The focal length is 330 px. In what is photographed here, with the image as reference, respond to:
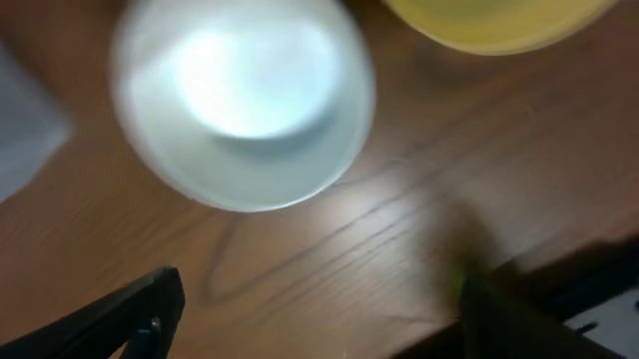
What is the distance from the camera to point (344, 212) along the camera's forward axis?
8.96 inches

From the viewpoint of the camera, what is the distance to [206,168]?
0.22 meters

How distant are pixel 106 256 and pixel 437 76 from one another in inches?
10.85

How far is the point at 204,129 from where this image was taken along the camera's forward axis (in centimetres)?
21.0

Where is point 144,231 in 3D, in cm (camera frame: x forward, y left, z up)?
(24.4, 13.0, -4.1)

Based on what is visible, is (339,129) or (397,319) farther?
(397,319)

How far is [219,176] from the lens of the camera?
222 mm

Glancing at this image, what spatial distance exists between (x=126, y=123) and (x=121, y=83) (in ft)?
0.08

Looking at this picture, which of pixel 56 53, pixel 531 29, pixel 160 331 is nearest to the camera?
pixel 160 331

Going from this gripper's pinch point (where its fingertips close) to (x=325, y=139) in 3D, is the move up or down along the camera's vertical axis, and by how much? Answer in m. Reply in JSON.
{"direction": "up", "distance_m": 0.060}

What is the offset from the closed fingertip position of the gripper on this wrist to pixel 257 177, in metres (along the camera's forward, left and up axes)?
(0.126, 0.040, 0.036)

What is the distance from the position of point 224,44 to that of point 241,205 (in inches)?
4.20

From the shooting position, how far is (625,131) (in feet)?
0.64

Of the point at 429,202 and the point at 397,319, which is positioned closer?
the point at 429,202

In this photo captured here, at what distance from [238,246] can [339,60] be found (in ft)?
0.50

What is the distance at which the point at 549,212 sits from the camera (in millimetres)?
219

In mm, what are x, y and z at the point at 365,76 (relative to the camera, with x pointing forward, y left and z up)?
(192, -29, 60)

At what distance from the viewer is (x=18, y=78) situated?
0.668 feet

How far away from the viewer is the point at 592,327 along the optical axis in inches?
8.52

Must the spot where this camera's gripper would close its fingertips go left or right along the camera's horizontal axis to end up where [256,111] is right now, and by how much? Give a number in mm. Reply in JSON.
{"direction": "left", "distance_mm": 38}

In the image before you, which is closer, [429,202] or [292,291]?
[429,202]

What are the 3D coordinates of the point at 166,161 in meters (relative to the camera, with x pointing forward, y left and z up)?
(0.221, 0.103, 0.012)

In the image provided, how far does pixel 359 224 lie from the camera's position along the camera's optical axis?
231 mm

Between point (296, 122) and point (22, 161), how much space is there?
0.644 feet

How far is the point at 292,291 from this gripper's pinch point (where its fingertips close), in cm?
17.3

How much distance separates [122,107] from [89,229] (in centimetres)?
10.6

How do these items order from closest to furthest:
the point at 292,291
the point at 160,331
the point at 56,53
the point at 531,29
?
the point at 160,331, the point at 531,29, the point at 56,53, the point at 292,291
